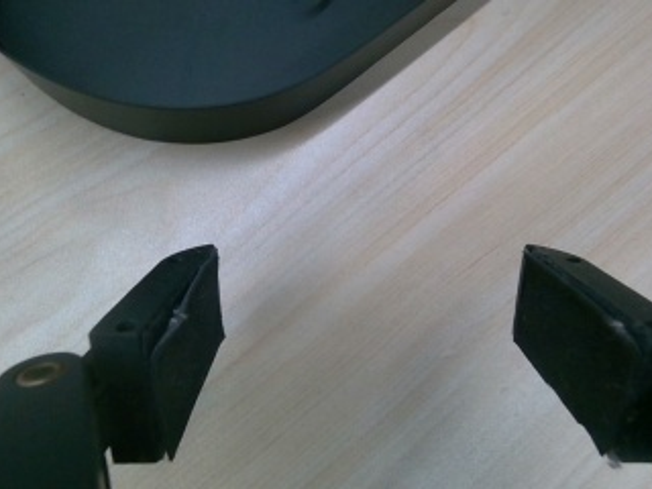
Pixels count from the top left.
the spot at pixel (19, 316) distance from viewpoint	140 millimetres
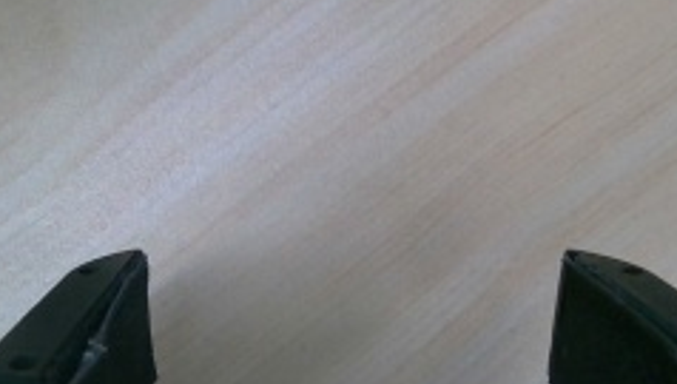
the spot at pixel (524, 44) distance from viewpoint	151 millimetres
